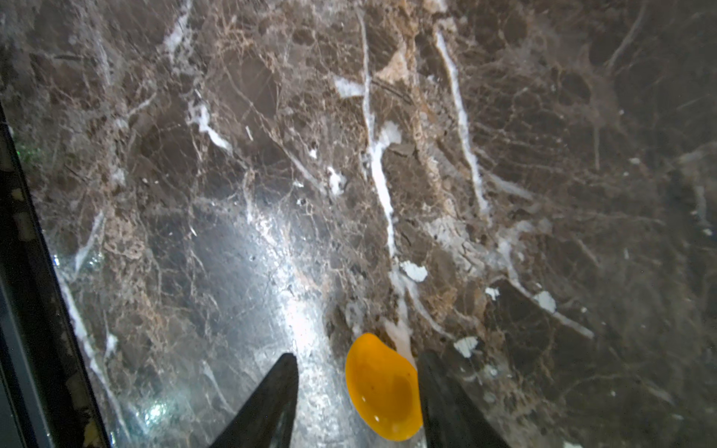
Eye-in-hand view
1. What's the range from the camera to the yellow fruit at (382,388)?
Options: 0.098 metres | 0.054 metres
0.098 metres
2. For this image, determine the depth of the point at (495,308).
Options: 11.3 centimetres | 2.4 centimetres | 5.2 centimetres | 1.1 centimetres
11.3 centimetres
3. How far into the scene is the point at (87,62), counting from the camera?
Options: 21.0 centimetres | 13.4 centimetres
13.4 centimetres
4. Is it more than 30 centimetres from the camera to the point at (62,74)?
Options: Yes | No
No
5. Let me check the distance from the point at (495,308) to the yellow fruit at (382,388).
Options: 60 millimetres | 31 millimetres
60 millimetres
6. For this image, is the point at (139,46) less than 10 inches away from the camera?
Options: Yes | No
Yes
